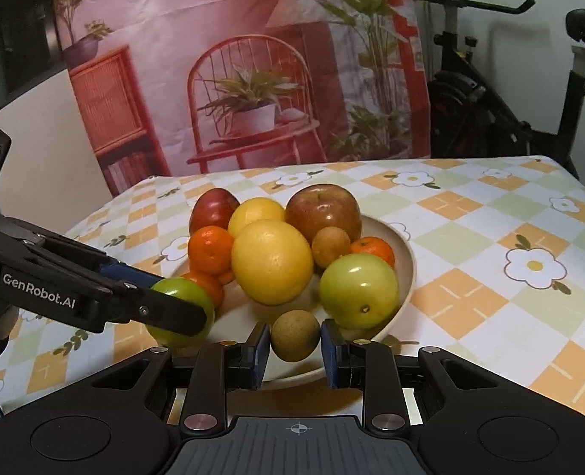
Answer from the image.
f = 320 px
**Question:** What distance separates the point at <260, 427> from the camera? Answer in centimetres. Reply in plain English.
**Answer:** Measured from the camera, the point at <260, 427> is 5.6 cm away.

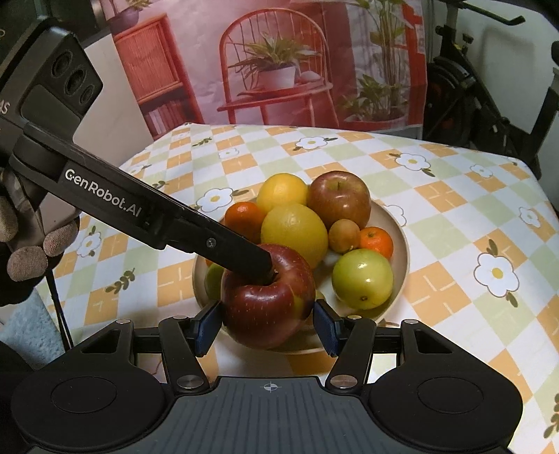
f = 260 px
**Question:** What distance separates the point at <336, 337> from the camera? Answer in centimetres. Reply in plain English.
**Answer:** Measured from the camera, the point at <336, 337> is 9.4 cm away.

